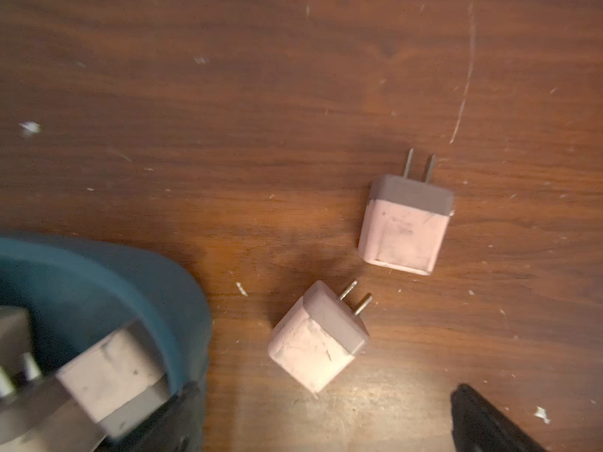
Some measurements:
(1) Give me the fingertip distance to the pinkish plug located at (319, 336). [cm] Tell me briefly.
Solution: 3.7 centimetres from the fingertips.
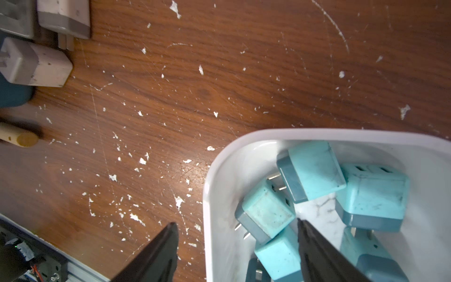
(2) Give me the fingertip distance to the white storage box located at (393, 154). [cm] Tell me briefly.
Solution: 15.3 centimetres from the fingertips.
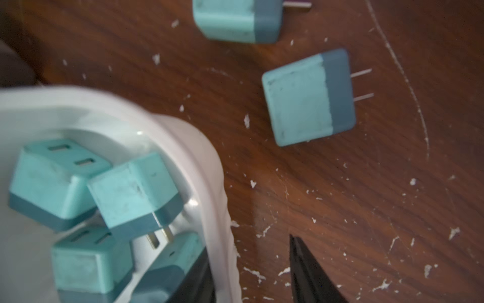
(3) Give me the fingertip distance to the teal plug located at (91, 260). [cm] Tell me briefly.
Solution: 10.6 centimetres from the fingertips.
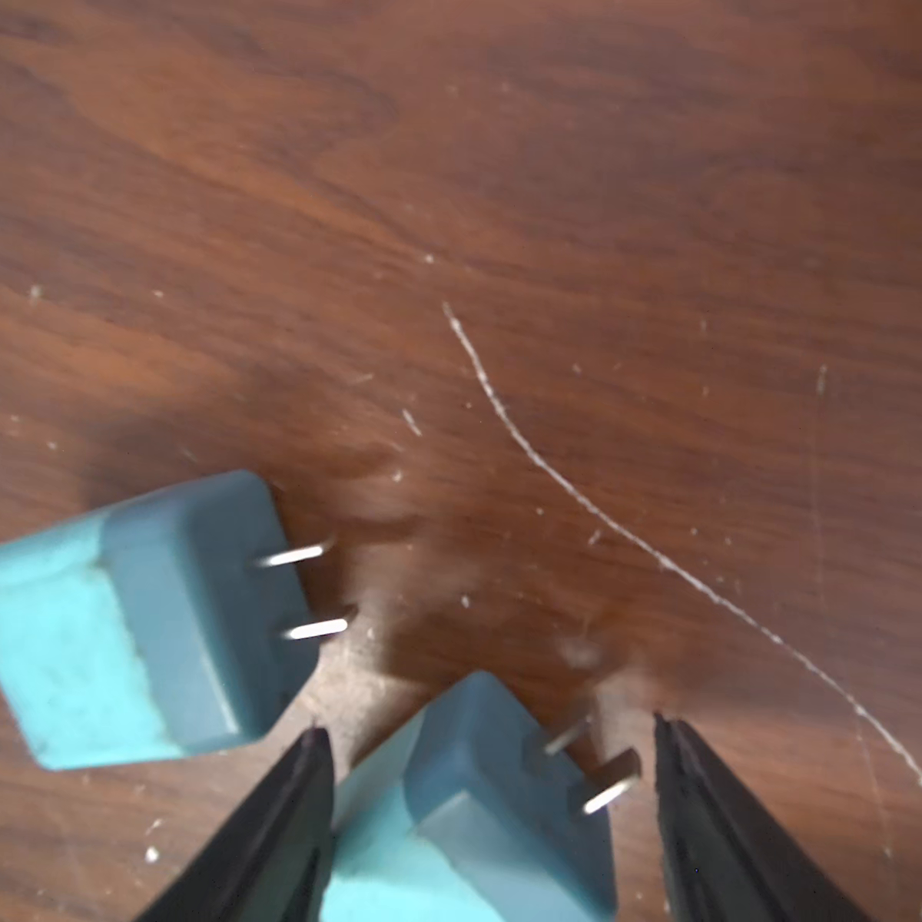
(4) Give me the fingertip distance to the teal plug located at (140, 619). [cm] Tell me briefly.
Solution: 6.0 centimetres from the fingertips.
